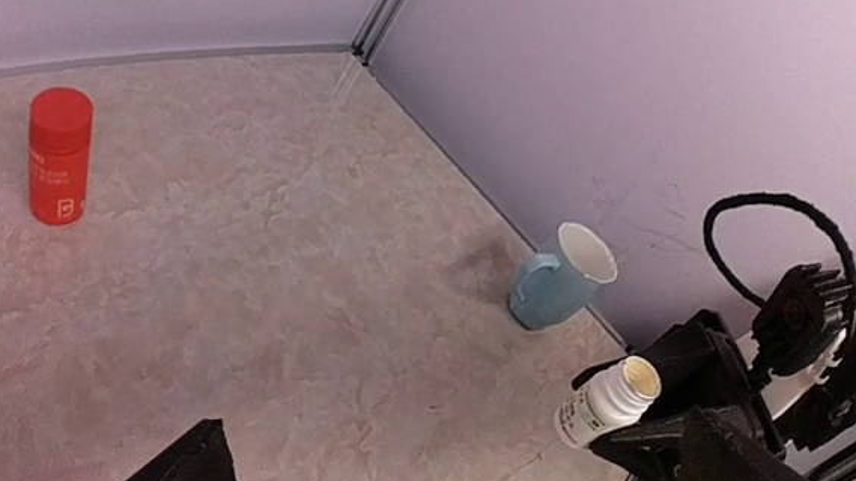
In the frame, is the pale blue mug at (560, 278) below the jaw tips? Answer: Nope.
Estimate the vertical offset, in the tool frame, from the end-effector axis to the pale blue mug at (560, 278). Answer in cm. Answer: down: 22.7
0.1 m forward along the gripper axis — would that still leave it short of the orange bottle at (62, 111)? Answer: Yep.
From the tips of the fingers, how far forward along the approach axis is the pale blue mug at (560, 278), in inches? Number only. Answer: 14.6
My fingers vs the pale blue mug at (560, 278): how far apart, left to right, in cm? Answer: right: 11.3
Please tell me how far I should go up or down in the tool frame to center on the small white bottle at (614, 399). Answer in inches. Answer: down: 3.2
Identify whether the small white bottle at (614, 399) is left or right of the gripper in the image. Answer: right
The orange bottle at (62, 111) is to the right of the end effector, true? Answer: Nope.
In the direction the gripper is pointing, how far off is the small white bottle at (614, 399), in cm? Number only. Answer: 8.2
